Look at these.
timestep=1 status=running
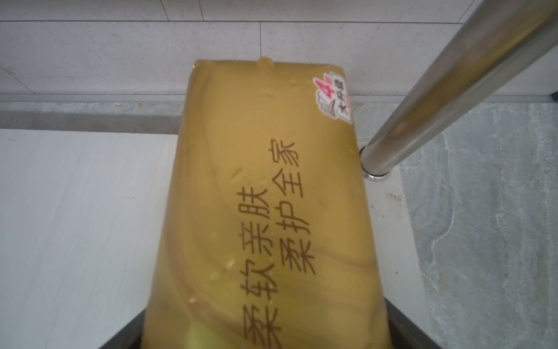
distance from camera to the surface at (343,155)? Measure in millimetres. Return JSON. {"value_mm": 76}
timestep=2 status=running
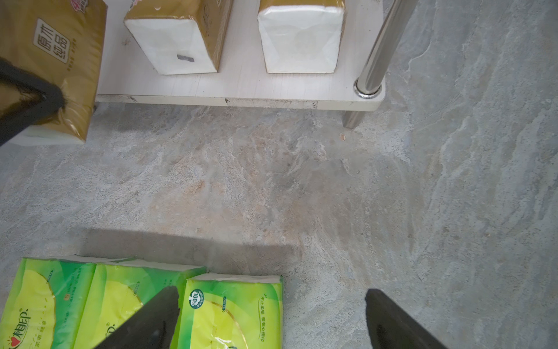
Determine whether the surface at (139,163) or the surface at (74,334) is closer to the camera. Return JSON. {"value": "surface at (74,334)"}
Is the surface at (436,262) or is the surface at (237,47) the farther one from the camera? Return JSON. {"value": "surface at (237,47)"}
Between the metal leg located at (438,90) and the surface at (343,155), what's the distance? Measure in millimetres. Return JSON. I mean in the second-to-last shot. {"value_mm": 59}
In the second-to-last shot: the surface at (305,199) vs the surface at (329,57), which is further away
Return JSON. {"value": "surface at (329,57)"}
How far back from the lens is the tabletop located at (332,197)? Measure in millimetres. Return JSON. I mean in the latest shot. {"value_mm": 266}
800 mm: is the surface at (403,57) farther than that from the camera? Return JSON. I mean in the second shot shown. {"value": false}
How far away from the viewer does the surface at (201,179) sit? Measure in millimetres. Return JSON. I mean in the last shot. {"value_mm": 300}
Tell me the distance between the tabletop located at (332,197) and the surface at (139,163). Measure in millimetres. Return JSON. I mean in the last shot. {"value_mm": 311}
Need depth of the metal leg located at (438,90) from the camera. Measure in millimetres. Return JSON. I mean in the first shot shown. {"value_mm": 90}
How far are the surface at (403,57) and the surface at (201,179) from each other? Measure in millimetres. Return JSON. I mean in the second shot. {"value_mm": 366}
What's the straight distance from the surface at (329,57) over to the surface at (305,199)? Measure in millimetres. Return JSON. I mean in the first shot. {"value_mm": 238}
